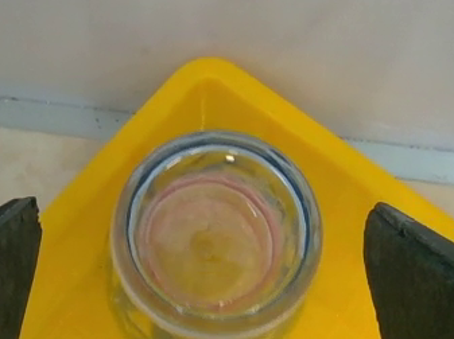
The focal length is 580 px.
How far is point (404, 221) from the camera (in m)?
0.126
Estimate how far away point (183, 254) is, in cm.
17.8
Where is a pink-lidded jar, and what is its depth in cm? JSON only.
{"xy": [216, 230], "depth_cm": 18.4}
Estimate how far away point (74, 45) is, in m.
0.282
